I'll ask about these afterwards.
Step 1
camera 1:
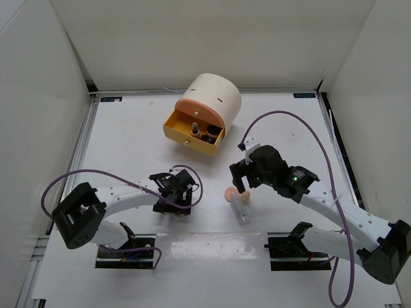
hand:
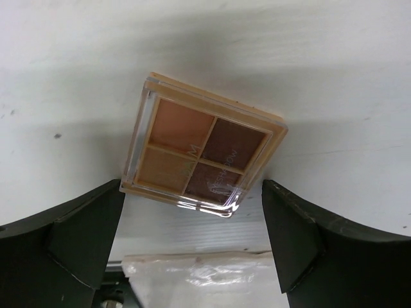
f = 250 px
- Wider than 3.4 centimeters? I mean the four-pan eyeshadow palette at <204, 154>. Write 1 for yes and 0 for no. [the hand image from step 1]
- 1
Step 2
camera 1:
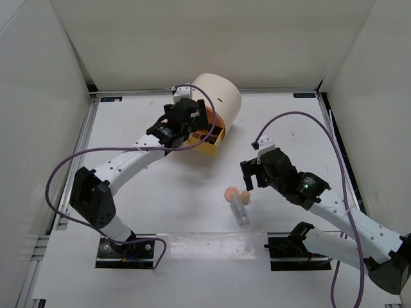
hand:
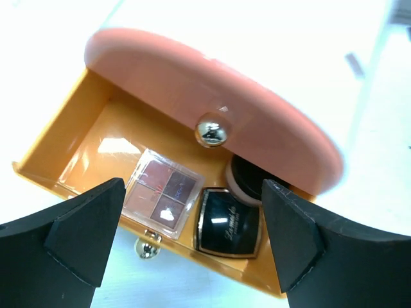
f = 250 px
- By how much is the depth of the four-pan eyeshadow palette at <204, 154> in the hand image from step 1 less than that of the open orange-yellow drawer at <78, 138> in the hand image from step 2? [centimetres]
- 10.8 centimeters
